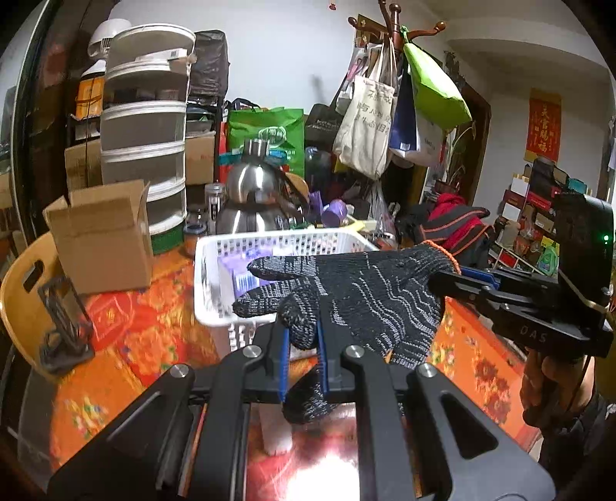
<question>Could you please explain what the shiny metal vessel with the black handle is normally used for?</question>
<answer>It is normally used for holding and pouring hot drinks or water.</answer>
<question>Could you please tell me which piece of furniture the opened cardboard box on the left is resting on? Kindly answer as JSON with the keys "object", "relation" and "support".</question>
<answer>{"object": "cardboard box", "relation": "on", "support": "table"}</answer>
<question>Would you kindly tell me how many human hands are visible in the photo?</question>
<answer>Just one hand.</answer>
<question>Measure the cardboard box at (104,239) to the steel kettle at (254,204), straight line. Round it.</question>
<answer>Just about 30 cm.</answer>
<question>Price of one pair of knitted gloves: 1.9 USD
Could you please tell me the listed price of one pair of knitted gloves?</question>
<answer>The listed price of one pair of knitted gloves is 1.9 USD.</answer>
